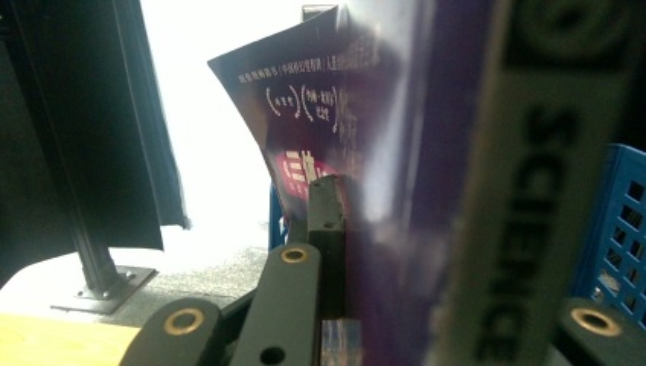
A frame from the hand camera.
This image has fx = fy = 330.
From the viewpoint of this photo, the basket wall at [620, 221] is 0.25 meters away.
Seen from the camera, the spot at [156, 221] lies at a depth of 1.44 meters.
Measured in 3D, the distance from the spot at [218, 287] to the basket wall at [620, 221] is 1.50 meters.
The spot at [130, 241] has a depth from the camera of 1.47 meters.
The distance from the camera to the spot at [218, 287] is 1.50 meters.
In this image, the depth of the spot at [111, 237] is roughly 1.45 meters.
